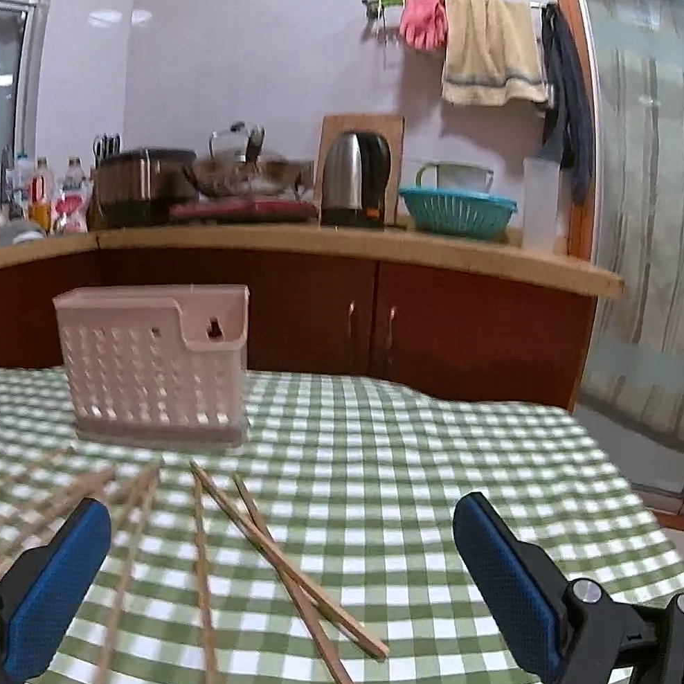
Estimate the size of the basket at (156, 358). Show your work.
True size ≈ 15.7 cm
Opposite edges: (151, 286), (152, 443)
Size in the image = sqrt((152 - 151)^2 + (443 - 286)^2) = 157 px
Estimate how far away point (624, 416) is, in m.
1.17
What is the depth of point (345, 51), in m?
1.02
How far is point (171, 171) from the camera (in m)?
1.07
